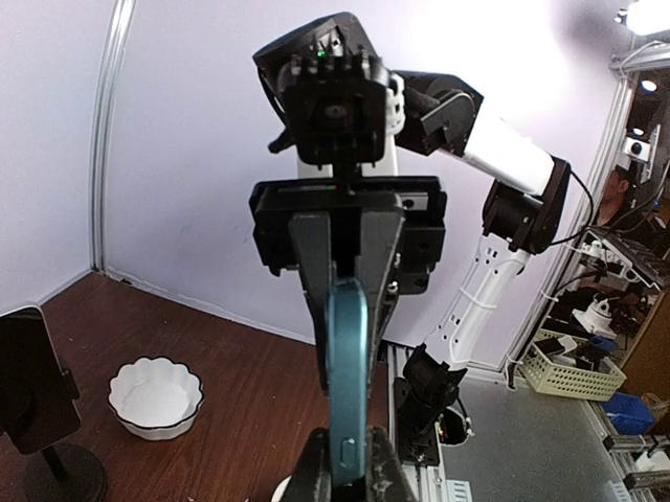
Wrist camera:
point x=99, y=75 depth from viewpoint (mm): 558
nearer to lens (point x=526, y=287 / point x=548, y=58): point x=548, y=58
point x=75, y=166 range from camera (mm): 583
3D distance between point x=357, y=209 and point x=526, y=287 (mm): 635
estimated depth of point x=161, y=296 (mm): 701
camera-to-point x=357, y=209 distance (mm): 162
distance from camera to point x=70, y=416 (mm): 222
d(point x=161, y=296, point x=548, y=58) (mm): 922
